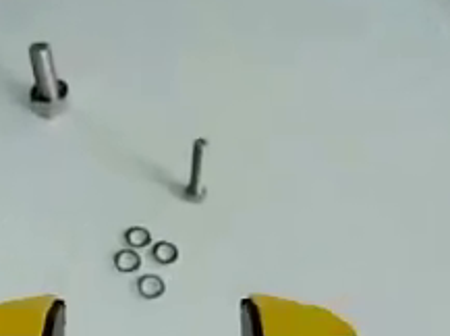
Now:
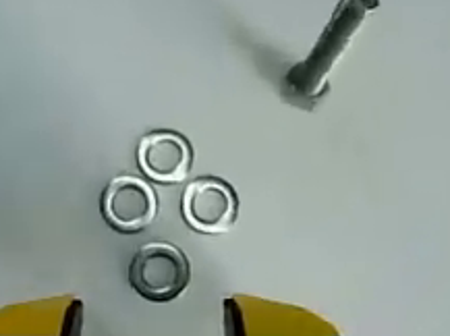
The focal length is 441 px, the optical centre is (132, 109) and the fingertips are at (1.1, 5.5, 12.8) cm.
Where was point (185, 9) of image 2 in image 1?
[127, 171]
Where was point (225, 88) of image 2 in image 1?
[153, 203]
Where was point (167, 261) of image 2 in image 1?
[153, 278]
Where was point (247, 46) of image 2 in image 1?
[162, 181]
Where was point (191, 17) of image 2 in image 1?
[131, 174]
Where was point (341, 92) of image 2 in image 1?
[213, 191]
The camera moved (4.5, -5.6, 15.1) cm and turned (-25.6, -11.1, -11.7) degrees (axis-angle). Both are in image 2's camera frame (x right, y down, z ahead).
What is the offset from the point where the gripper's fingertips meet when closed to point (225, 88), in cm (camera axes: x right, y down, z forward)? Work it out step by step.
Match in image 1: (153, 203)
Lens distortion: small
Without the rotation = (153, 203) rotated by (25.6, 11.1, 11.7) degrees = (242, 15)
Disparity in y = 15 − 88 = -73 px
Pixels from centre = 15 − 109 = -94 px
Depth = (focal length × move down − pixels from centre × move ahead) ÷ disparity = (441 × (-5.6) − (-94) × 15.1) ÷ (-73) = (-2469.6 − (-1419.4)) ÷ (-73) = -1050.2 ÷ (-73) = 14.4 cm
Right of the camera = (x − centre x) × depth ÷ focal length = (225 − 132) × 14.4 ÷ 441 = 3.0 cm
Down from the camera = (y − centre y) × depth ÷ focal length = (88 − 109) × 14.4 ÷ 441 = -0.7 cm
From the fingertips = (right, down, depth) − fingertips = (3.0, -0.7, 14.4) − (1.1, 5.5, 12.8) = (1.9, -6.2, 1.6) cm
Is that point where the fingertips would close? no
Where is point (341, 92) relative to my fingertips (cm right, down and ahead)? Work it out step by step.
Match in image 1: (213, 191)
Lens distortion: large, but it mostly cancels out here
Without the rotation = (213, 191) rotated by (25.6, 11.1, 11.7) degrees = (309, 16)
Disparity in y = 16 − 92 = -76 px
Pixels from centre = 16 − 109 = -93 px
Depth = (focal length × move down − pixels from centre × move ahead) ÷ disparity = (441 × (-5.6) − (-93) × 15.1) ÷ (-76) = (-2469.6 − (-1404.3)) ÷ (-76) = -1065.3 ÷ (-76) = 14.0 cm
Right of the camera ≈ 7.1 cm
Down from the camera ≈ -0.6 cm
From the fingertips = (right, down, depth) − fingertips = (7.1, -0.6, 14.0) − (1.1, 5.5, 12.8) = (6.0, -6.1, 1.2) cm
Is that point where the fingertips would close? no
